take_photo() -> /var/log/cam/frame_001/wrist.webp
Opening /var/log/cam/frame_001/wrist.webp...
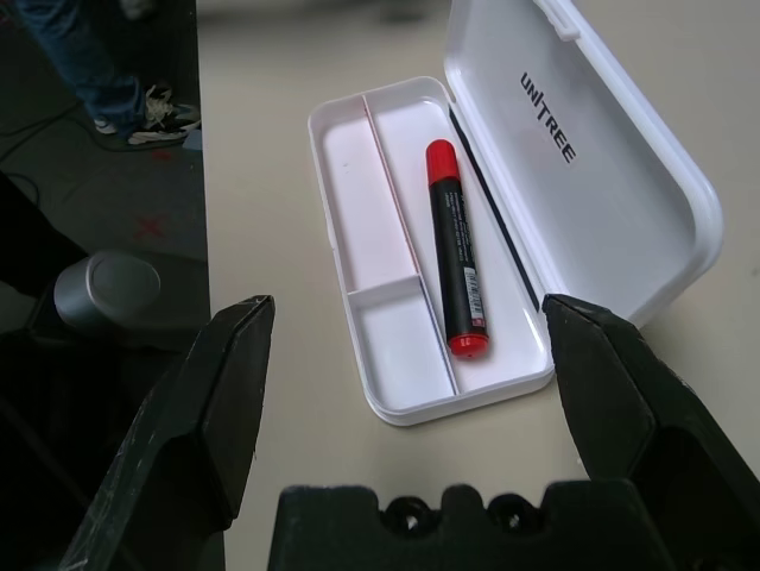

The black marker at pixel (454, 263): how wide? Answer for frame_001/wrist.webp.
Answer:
0.7 in
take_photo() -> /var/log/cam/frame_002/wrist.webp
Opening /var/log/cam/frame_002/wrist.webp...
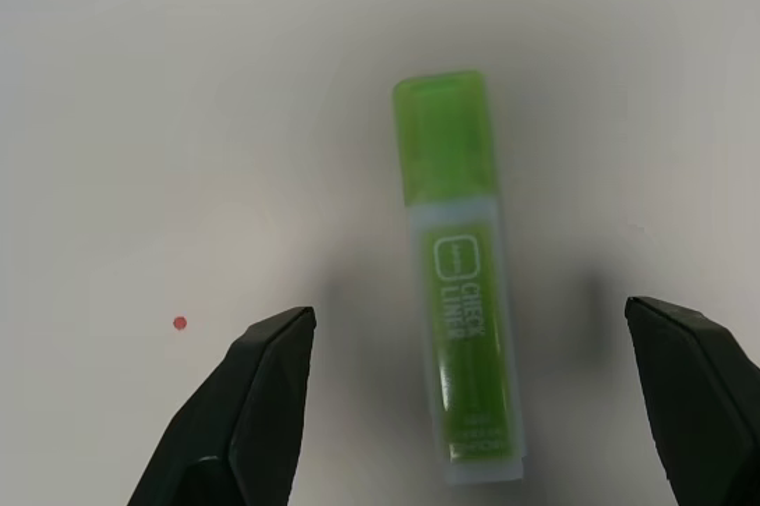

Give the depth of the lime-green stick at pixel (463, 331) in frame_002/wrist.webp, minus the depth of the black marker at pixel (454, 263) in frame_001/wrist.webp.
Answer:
-3.1 in
